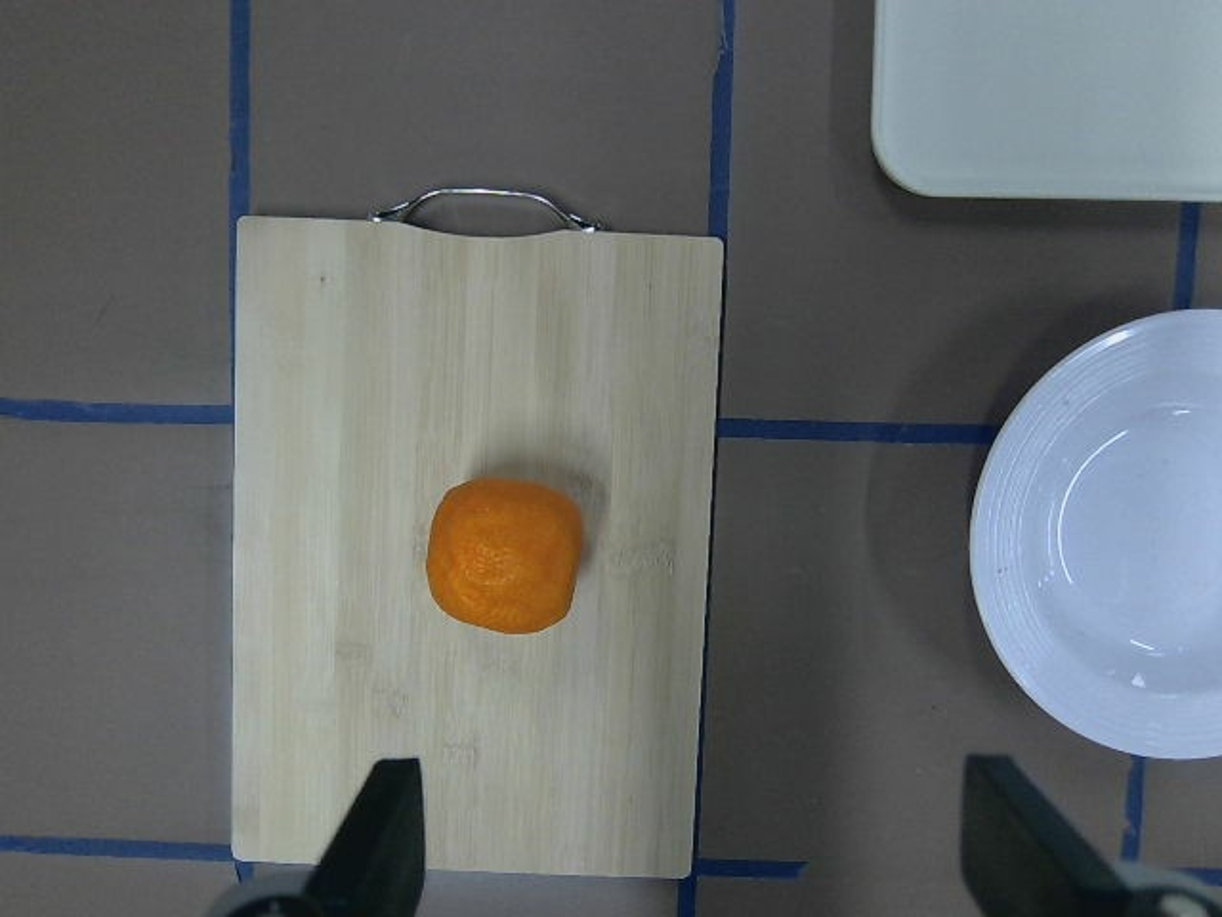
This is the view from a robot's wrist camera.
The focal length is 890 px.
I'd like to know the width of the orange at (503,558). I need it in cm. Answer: 6.7 centimetres
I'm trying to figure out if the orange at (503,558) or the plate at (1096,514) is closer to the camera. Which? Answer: the orange
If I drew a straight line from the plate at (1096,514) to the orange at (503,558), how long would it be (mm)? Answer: 306 millimetres
